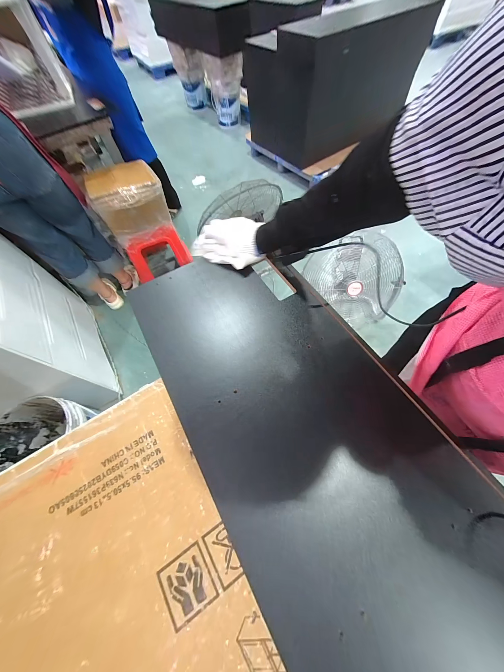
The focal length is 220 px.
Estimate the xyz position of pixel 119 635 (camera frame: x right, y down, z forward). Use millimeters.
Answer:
(-159, 359, 262)

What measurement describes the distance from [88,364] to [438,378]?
121.5 centimetres

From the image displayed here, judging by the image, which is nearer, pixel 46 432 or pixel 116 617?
pixel 116 617

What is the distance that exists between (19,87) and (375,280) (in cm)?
158.2

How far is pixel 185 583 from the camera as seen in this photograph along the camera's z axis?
0.281 m

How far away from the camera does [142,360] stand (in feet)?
3.923

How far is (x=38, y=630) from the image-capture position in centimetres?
26.4

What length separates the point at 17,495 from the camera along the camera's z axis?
0.323 m

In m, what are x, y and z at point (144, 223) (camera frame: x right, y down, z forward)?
(-0.511, -0.536, 1.040)

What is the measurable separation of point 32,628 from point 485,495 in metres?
0.600

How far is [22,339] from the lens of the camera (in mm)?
701

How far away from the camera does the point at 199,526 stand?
0.310 m

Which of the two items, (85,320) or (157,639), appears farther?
(85,320)

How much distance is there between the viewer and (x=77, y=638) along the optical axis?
26.3cm

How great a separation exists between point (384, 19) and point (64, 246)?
2226 millimetres

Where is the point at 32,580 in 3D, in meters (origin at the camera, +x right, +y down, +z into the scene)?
(-0.285, 0.316, 0.284)

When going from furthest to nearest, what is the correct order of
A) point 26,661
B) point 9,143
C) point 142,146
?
point 142,146, point 9,143, point 26,661

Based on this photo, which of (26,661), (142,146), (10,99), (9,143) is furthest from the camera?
(142,146)

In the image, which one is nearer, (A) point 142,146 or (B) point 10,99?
(B) point 10,99

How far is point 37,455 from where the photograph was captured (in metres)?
0.347

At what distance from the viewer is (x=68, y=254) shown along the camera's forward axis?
1039mm

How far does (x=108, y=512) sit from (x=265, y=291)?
44.9cm

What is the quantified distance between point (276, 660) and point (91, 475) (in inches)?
12.95
